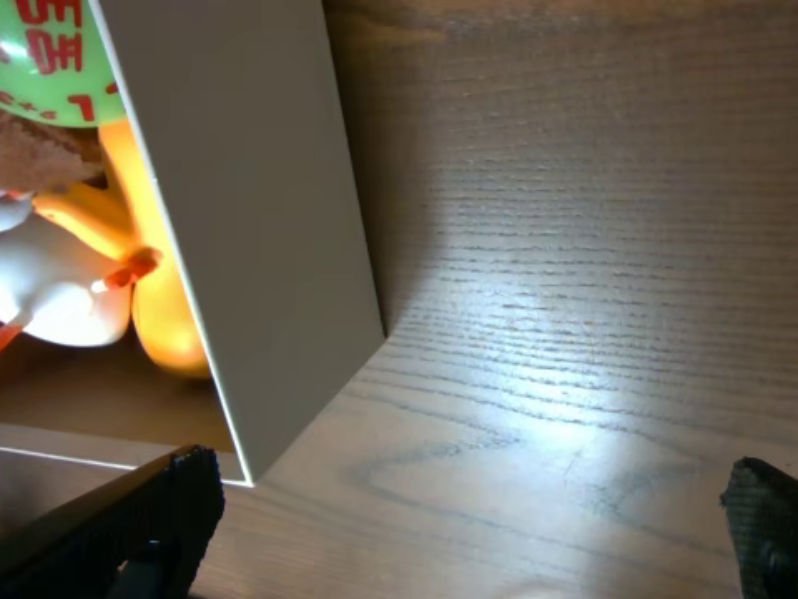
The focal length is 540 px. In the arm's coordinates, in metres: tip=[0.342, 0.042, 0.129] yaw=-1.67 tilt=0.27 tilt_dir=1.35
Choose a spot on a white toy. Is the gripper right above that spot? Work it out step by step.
White toy: pixel (50, 290)
Spot straight below the gripper: (561, 254)
Offset right in the picture: about -0.176 m
Offset up in the picture: about -0.004 m
Picture right, in the arm's axes = (cos(yaw), sin(yaw)) = (cos(-1.67), sin(-1.67)) = (-0.099, -0.995)
Picture up, in the arm's axes = (-sin(yaw), cos(yaw)) = (0.995, -0.099)
Move = offset right * picture right + offset up * picture up = -0.176 * (-0.099, -0.995) + (-0.004) * (0.995, -0.099) = (0.013, 0.176) m
New position = tip + move = (0.342, 0.042) + (0.013, 0.176) = (0.355, 0.218) m
Length of the move = sqrt(0.013^2 + 0.176^2) = 0.176 m
Lined up (within 0.02 m)? 0.176 >= 0.02, so no
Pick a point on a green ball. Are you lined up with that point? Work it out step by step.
Green ball: pixel (25, 57)
Spot straight below the gripper: (561, 254)
Offset right in the picture: about -0.140 m
Offset up in the picture: about 0.073 m
Picture right, in the arm's axes = (cos(yaw), sin(yaw)) = (cos(-1.67), sin(-1.67)) = (-0.099, -0.995)
Picture up, in the arm's axes = (-sin(yaw), cos(yaw)) = (0.995, -0.099)
Move = offset right * picture right + offset up * picture up = -0.140 * (-0.099, -0.995) + 0.073 * (0.995, -0.099) = (0.086, 0.132) m
New position = tip + move = (0.342, 0.042) + (0.086, 0.132) = (0.428, 0.174) m
Length of the move = sqrt(0.086^2 + 0.132^2) = 0.158 m
Lined up (within 0.02 m)? 0.158 >= 0.02, so no
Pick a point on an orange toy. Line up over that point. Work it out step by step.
Orange toy: pixel (117, 227)
Spot straight below the gripper: (561, 254)
Offset right in the picture: about -0.154 m
Offset up in the picture: about 0.017 m
Picture right, in the arm's axes = (cos(yaw), sin(yaw)) = (cos(-1.67), sin(-1.67)) = (-0.099, -0.995)
Picture up, in the arm's axes = (-sin(yaw), cos(yaw)) = (0.995, -0.099)
Move = offset right * picture right + offset up * picture up = -0.154 * (-0.099, -0.995) + 0.017 * (0.995, -0.099) = (0.032, 0.152) m
New position = tip + move = (0.342, 0.042) + (0.032, 0.152) = (0.374, 0.194) m
Length of the move = sqrt(0.032^2 + 0.152^2) = 0.155 m
Lined up before the move (within 0.02 m)? 0.155 >= 0.02, so no
